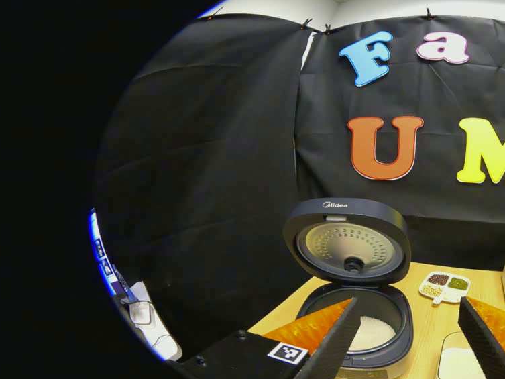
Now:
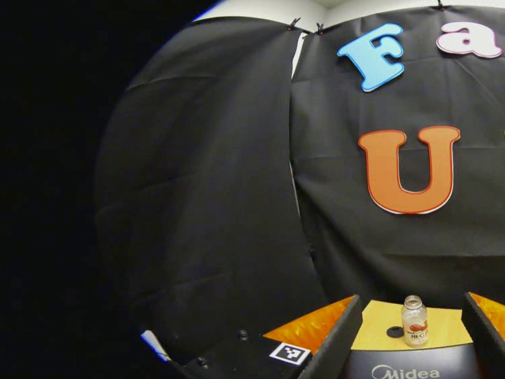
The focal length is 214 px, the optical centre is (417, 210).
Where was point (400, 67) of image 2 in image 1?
[386, 68]
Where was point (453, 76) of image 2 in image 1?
[425, 78]
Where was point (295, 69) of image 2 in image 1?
[304, 63]
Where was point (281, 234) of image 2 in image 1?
[280, 191]
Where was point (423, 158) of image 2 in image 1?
[394, 139]
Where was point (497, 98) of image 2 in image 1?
[457, 97]
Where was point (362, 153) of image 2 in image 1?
[349, 133]
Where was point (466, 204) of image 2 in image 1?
[424, 177]
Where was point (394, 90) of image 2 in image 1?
[379, 86]
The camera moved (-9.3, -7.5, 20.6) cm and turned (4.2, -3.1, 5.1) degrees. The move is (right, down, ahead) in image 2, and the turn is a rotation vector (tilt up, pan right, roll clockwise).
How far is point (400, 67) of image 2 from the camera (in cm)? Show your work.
In image 1: (386, 68)
Lens distortion: too large to triangulate
Estimated depth ≈ 56.7 cm
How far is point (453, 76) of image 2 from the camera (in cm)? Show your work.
In image 1: (425, 78)
Lens distortion: too large to triangulate
Estimated depth ≈ 55.0 cm
